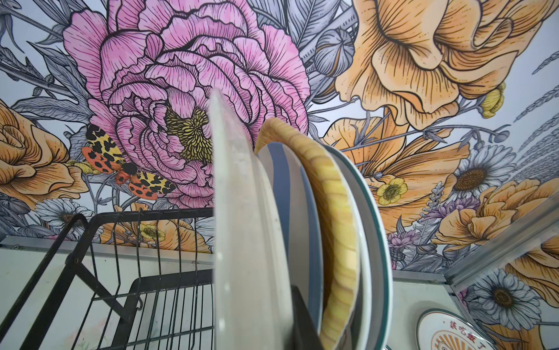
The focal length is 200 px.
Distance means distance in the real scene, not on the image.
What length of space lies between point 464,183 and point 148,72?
1.866 ft

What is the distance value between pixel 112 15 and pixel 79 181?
29.6 cm

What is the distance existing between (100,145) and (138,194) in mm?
107

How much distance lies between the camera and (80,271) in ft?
0.72

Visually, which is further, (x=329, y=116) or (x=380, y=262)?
(x=329, y=116)

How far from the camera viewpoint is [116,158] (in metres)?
0.34

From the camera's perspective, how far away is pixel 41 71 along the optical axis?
26.3 centimetres

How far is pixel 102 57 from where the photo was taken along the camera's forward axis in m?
0.25

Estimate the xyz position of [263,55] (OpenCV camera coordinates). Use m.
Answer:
(-0.014, -0.158, 0.254)

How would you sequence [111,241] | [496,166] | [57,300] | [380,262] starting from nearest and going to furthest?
1. [380,262]
2. [57,300]
3. [496,166]
4. [111,241]

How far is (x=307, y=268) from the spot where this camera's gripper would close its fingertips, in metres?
0.02

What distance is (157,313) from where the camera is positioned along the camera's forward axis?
374 millimetres

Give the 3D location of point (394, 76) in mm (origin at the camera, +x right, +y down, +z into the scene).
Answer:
(166, -140, 269)

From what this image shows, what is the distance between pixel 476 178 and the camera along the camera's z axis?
1.220 feet

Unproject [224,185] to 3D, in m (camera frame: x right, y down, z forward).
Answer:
(-0.017, 0.000, 0.068)

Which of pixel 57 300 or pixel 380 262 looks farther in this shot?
pixel 57 300

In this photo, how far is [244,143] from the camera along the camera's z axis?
8.7cm

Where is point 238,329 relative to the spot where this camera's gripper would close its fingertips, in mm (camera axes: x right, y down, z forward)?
(-9, -13, -40)

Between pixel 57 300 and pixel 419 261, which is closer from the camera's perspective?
pixel 57 300

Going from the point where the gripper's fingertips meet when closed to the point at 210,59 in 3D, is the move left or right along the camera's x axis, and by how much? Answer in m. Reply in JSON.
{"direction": "left", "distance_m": 0.082}

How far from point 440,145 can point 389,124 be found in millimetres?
104

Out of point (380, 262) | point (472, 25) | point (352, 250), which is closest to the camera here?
point (352, 250)

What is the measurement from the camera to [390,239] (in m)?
0.49

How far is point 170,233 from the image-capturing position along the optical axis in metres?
0.47

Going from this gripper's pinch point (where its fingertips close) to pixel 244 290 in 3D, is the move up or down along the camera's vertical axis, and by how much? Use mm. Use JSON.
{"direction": "up", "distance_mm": 21}

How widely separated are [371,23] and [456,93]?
16.4 centimetres

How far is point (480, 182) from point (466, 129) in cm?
13.6
